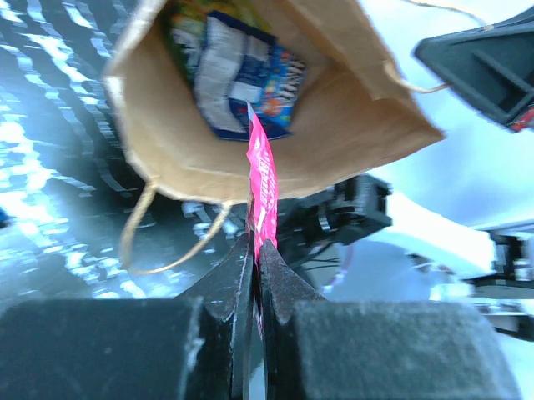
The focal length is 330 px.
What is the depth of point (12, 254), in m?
0.284
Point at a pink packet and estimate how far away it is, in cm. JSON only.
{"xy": [264, 179], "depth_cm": 14.1}
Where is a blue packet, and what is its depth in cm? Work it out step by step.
Pixel: (242, 75)
Endpoints: (196, 70), (298, 91)
Apparent span = sqrt((298 - 196)**2 + (91 - 70)**2) = 104 px
Physical span ~ 15.7 cm
Depth = focal length * physical span / apparent span = 330 * 15.7 / 104 = 49.8 cm
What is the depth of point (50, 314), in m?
0.033
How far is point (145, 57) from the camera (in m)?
0.354
